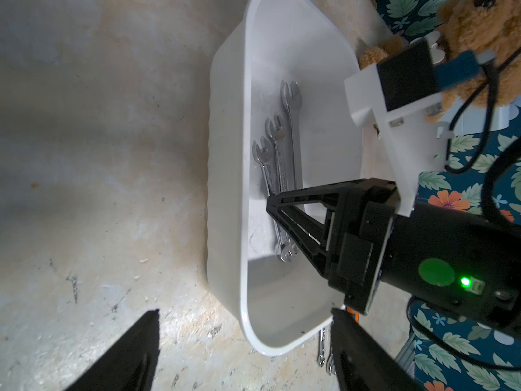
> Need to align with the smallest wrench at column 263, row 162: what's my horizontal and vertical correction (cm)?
right by 1.0 cm; up by 1.6 cm
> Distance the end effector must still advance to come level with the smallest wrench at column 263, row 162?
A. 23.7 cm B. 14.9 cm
B
